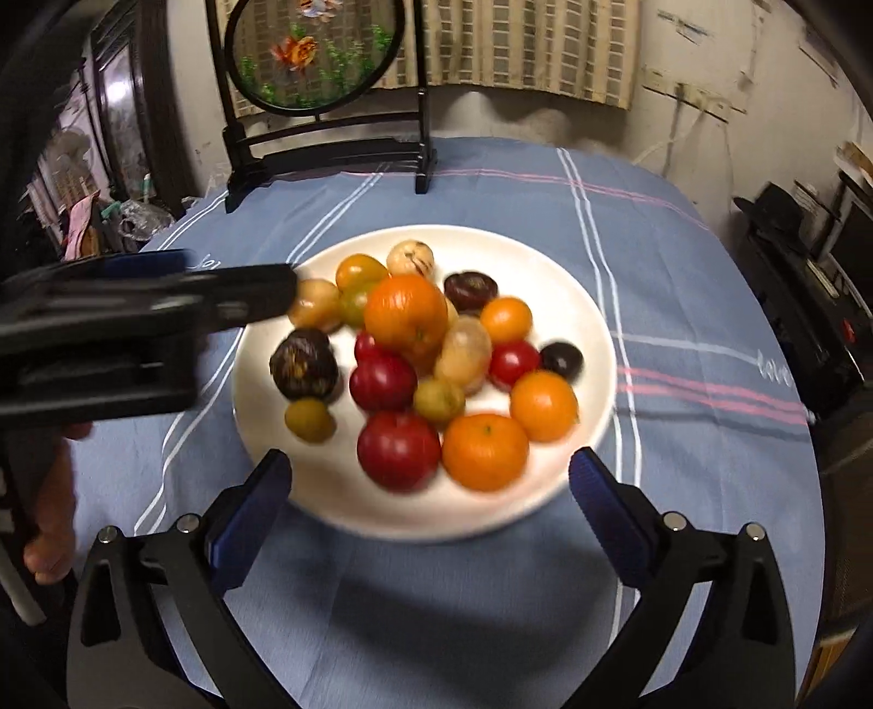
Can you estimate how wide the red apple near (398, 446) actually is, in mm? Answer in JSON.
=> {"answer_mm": 41}
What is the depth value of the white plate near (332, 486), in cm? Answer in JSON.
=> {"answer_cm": 16.7}
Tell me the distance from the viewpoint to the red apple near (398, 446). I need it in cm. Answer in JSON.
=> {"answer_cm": 15.1}
